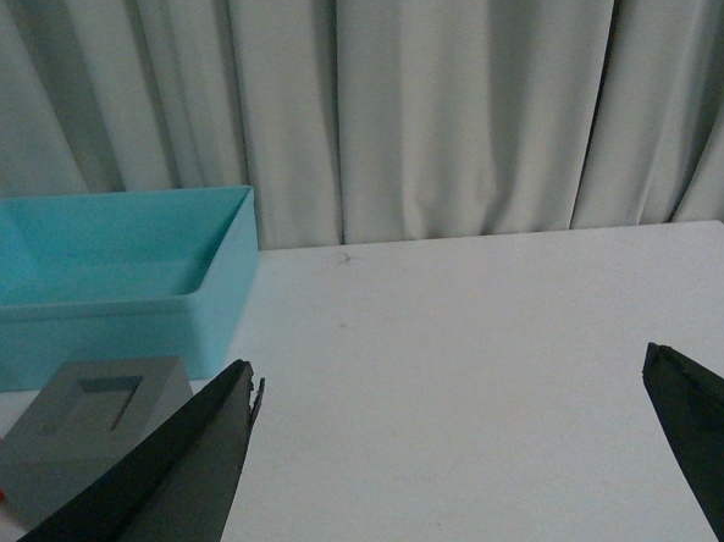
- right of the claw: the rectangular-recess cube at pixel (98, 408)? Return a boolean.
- false
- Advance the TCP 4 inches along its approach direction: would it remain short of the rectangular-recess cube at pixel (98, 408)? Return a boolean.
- true
